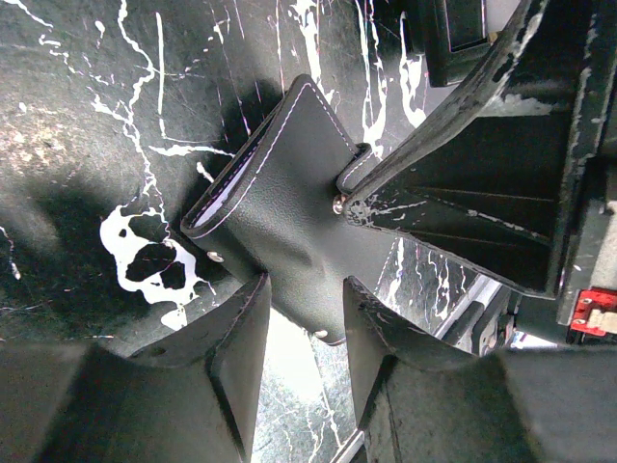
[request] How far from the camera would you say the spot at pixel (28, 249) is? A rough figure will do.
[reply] 10 centimetres
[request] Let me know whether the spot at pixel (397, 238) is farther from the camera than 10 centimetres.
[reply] yes
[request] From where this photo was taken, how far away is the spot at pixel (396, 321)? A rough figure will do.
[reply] 10 centimetres
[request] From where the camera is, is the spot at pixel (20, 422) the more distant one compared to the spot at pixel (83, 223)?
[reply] no
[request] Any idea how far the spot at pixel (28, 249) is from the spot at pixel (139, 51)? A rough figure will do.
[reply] 6 centimetres
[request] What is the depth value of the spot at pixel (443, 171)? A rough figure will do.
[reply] 12 centimetres
